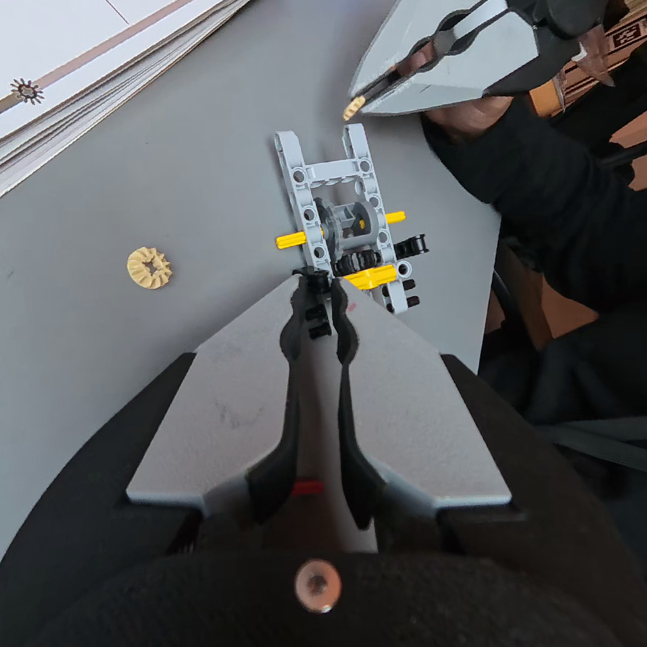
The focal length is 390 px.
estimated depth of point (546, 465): 70 mm
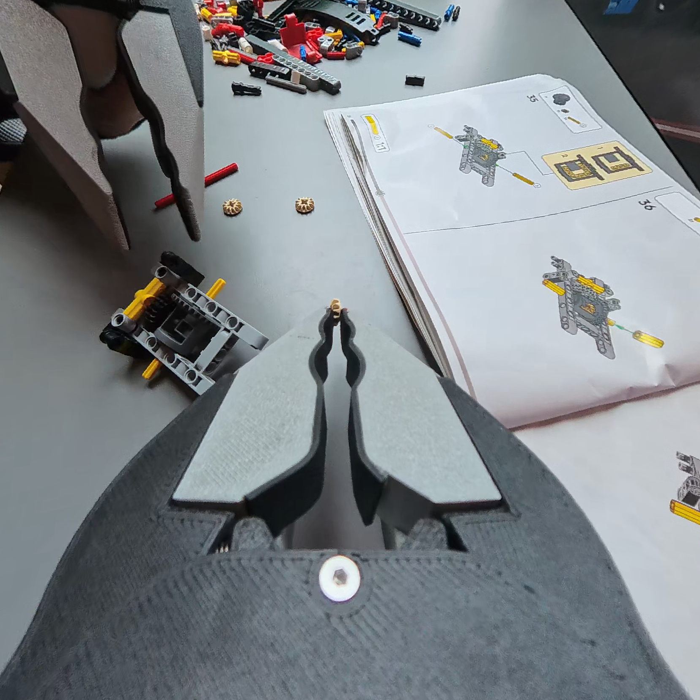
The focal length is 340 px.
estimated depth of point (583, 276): 194 mm
